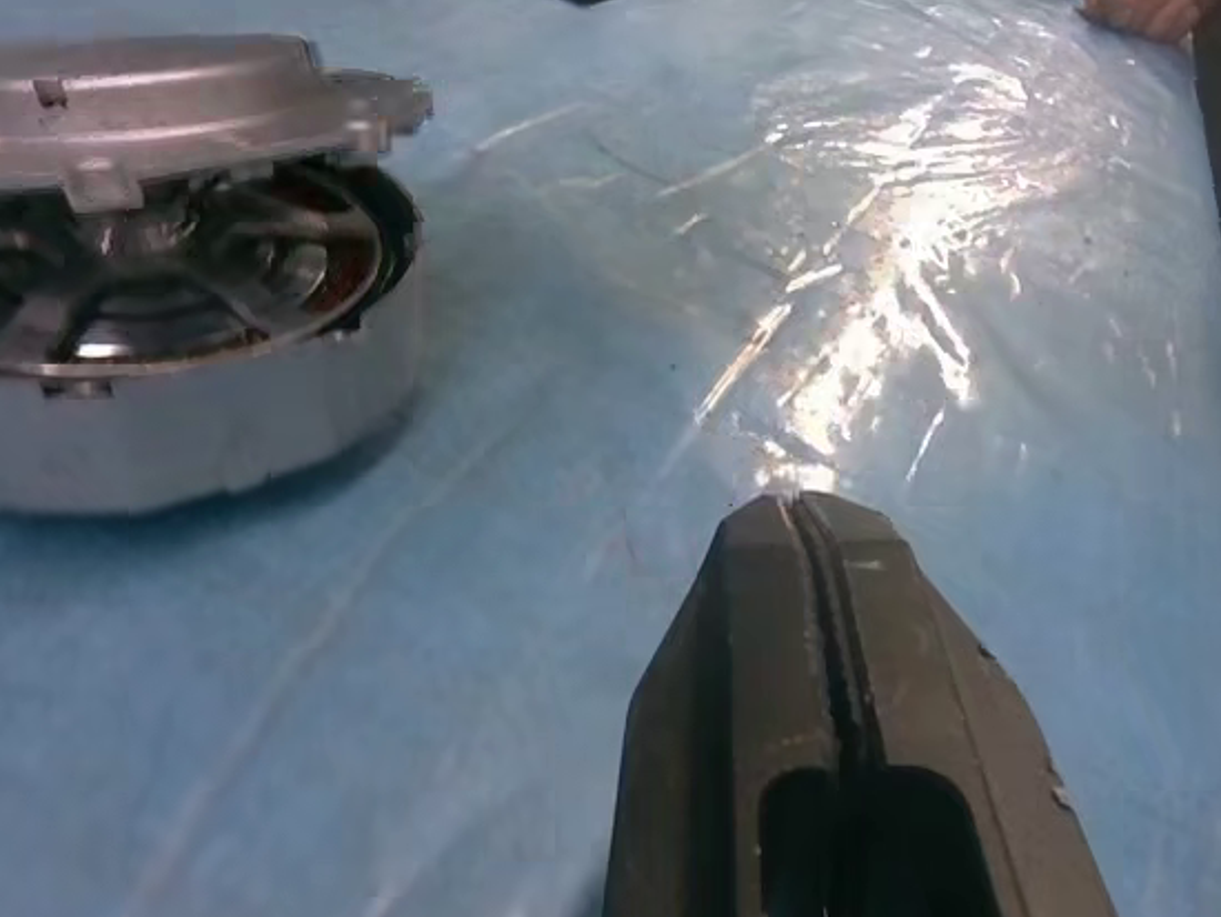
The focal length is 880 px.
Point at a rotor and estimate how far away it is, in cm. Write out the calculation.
Position in the image: (187, 285)
Endpoints: (209, 36), (209, 494)
Size in the image = 494 - 36 = 458 px
Physical size ~ 7.0 cm
Depth = focal length * physical size / size in the image = 880 * 7.0 / 458 = 13.4 cm
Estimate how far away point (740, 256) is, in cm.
24.6
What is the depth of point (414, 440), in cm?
16.4
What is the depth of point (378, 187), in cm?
16.6
